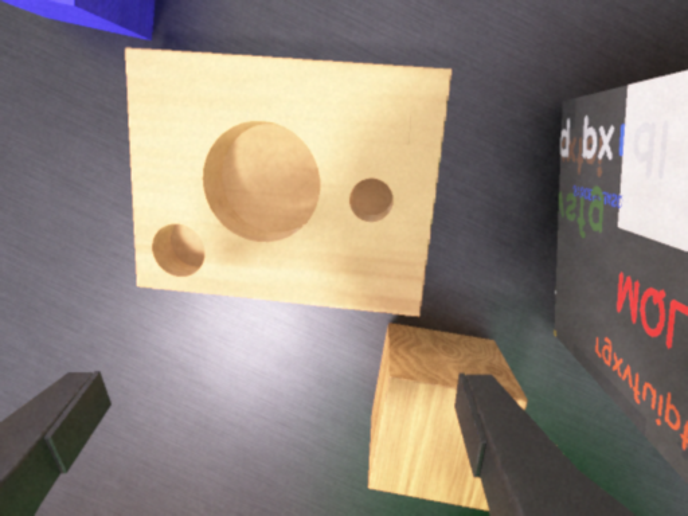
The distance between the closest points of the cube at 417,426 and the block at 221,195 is 1.2cm.
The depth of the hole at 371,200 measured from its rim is 1.6cm.
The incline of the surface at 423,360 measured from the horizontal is 90 deg.
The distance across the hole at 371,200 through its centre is 1.5cm.
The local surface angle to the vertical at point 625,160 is 0 deg.
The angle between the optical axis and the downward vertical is 16 deg.
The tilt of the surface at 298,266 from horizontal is 0 deg.
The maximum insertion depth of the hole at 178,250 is 1.5cm.
